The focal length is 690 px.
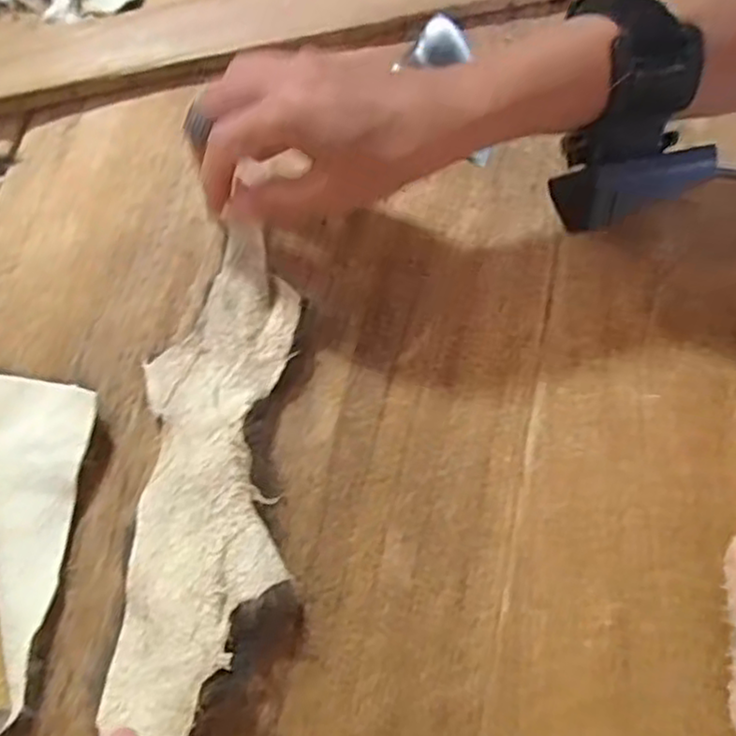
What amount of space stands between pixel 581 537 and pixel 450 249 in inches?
6.25

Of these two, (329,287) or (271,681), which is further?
(329,287)

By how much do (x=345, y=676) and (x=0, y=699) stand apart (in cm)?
14.7

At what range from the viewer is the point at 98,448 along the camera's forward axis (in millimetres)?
322

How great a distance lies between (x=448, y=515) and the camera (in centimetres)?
33.4

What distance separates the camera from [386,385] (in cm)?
34.8

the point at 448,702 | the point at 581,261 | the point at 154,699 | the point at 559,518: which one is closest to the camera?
the point at 154,699

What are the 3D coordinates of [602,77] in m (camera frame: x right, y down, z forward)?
(0.092, -0.117, 0.292)

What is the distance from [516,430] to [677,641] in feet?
0.371

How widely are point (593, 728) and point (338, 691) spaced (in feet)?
0.358

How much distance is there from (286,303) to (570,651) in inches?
8.04

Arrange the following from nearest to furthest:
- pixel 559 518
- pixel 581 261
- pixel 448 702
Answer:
1. pixel 448 702
2. pixel 559 518
3. pixel 581 261

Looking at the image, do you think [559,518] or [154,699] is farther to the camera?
[559,518]

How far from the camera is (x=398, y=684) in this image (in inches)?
12.07

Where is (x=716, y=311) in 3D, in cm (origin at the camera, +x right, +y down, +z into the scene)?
(17.7, -2.9, 38.3)

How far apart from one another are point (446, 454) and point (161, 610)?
0.151 m

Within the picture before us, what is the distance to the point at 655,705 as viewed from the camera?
313mm

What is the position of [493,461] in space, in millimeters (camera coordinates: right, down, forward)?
(58, 46, 346)

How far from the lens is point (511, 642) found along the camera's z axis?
1.042ft

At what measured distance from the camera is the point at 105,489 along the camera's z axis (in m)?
0.319

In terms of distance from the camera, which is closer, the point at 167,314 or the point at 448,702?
the point at 448,702

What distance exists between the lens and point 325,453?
13.16 inches

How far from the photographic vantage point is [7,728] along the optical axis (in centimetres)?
27.5
